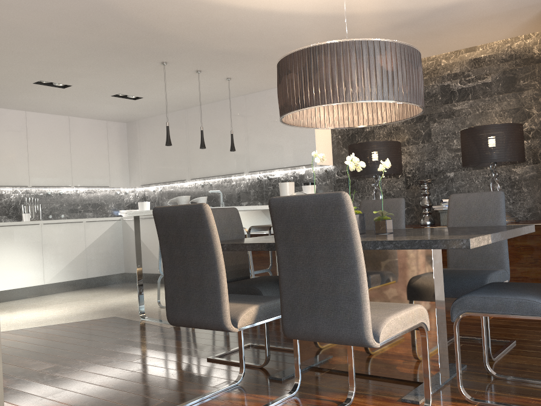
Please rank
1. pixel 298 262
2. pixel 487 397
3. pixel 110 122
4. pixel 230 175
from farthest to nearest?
pixel 110 122 > pixel 230 175 > pixel 487 397 > pixel 298 262

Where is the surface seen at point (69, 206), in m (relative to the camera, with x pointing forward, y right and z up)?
(8.33, -3.01, -0.05)

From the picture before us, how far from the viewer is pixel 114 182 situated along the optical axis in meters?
8.56

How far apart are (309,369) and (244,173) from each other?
4.38m

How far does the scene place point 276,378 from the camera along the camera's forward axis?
2.89 meters

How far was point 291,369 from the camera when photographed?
9.93 ft

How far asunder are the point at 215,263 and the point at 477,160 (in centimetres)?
344

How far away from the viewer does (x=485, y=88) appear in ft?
17.8

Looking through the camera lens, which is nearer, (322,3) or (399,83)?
(399,83)

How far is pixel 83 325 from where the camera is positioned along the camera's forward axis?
16.4 ft

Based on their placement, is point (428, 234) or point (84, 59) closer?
point (428, 234)

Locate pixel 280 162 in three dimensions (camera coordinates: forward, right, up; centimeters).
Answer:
(676, 13, 52)

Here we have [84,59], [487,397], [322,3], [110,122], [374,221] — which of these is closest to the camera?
[487,397]

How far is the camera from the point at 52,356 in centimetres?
387

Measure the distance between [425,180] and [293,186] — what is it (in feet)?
5.49

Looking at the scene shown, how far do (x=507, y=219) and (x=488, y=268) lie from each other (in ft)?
5.95

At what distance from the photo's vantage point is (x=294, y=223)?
1997 mm

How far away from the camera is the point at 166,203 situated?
8.71m

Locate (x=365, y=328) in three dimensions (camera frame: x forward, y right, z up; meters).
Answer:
(1.86, 0.33, -0.44)

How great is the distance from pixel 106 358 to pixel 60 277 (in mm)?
4222

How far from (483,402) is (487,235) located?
0.76 m

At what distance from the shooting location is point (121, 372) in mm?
3303

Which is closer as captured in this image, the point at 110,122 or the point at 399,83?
the point at 399,83
